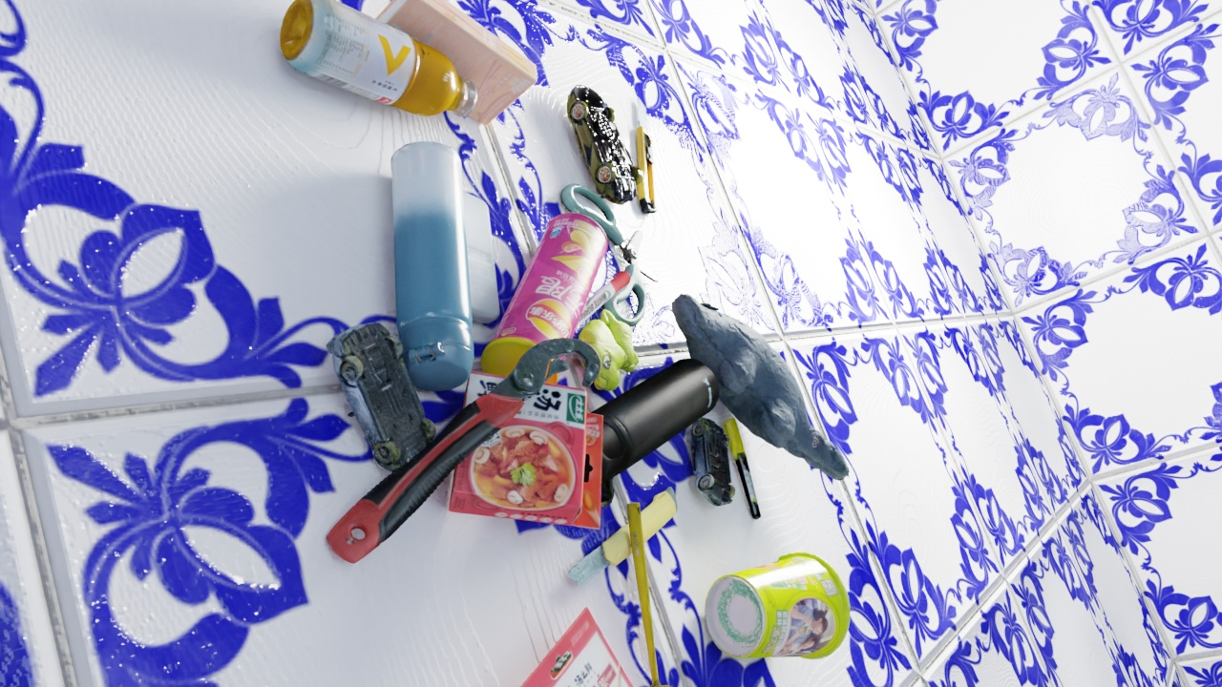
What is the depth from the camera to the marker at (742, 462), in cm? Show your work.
Edge pixels: (728, 418), (756, 519)
Actual size across the line of sight ≈ 12.7 cm
Size in pixels = √((756 - 728)² + (519 - 418)²) = 105 px
Focal length ≈ 880 px
Distance = focal length × actual size / size in pixels = 880 × 12.7 / 105 = 106.4 cm
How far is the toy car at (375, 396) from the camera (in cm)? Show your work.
Edge pixels: (355, 326), (409, 460)
Actual size across the line of sight ≈ 11.2 cm
Size in pixels = √((409 - 355)² + (460 - 326)²) = 144 px
Distance = focal length × actual size / size in pixels = 880 × 11.2 / 144 = 68.4 cm
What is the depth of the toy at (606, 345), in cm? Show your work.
Edge pixels: (592, 318), (616, 388)
Actual size across the line of sight ≈ 7.8 cm
Size in pixels = √((616 - 592)² + (388 - 318)²) = 74 px
Distance = focal length × actual size / size in pixels = 880 × 7.8 / 74 = 92.8 cm
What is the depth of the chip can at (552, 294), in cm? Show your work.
Edge pixels: (585, 215), (502, 377)
Actual size across the line of sight ≈ 17.7 cm
Size in pixels = √((585 - 502)² + (377 - 215)²) = 182 px
Distance = focal length × actual size / size in pixels = 880 × 17.7 / 182 = 85.6 cm
